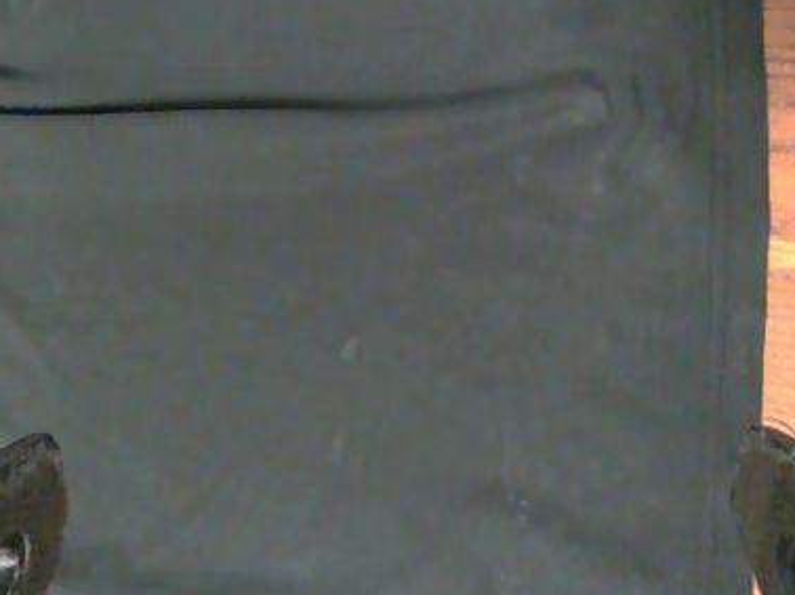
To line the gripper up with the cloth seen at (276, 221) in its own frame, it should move 0.057 m left and 0.057 m down.
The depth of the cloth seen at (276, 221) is 0.323 m.
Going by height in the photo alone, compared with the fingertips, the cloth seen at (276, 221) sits higher.
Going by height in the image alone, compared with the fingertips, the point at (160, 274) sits higher.
